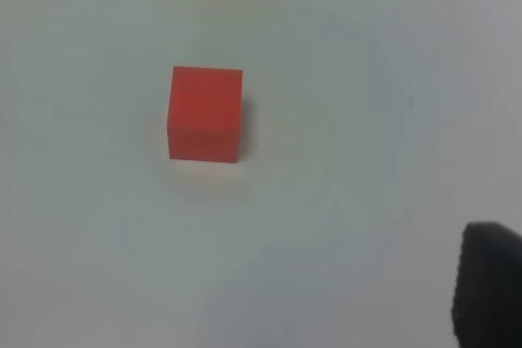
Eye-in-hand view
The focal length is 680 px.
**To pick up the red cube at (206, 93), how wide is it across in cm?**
3.9

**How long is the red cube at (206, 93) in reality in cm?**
5.5

